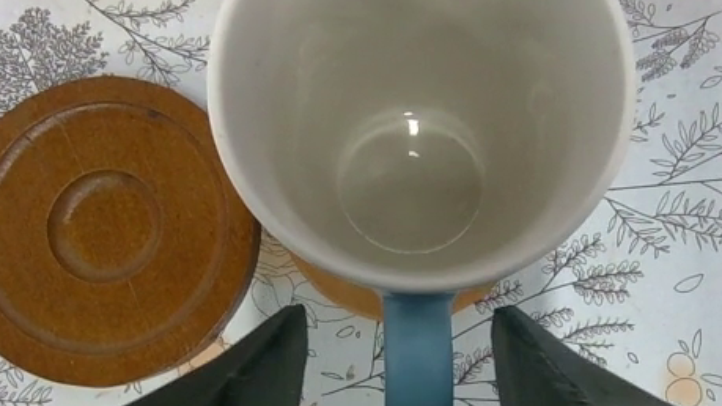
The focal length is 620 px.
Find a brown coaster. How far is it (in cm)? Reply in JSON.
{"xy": [104, 238], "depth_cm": 21.7}
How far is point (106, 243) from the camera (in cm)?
21.6
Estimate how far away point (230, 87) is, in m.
0.119
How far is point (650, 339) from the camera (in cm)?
21.8
